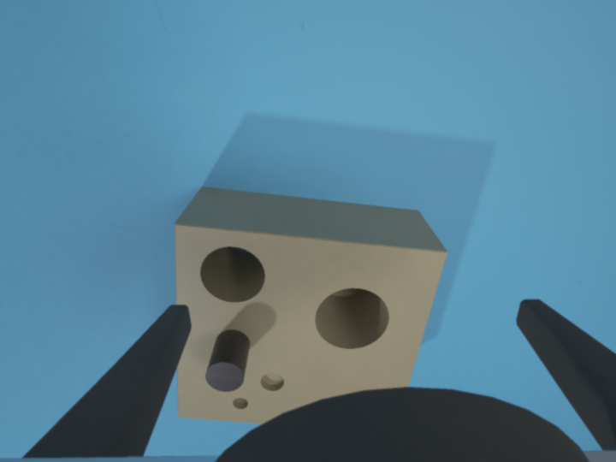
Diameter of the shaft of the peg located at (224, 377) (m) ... 0.016 m
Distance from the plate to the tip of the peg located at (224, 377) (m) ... 0.021 m
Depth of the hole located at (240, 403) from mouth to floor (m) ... 0.004 m
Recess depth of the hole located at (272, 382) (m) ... 0.004 m
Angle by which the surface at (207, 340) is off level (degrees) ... 0°
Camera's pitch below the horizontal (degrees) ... 66°
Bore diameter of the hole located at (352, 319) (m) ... 0.032 m
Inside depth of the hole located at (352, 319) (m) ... 0.043 m
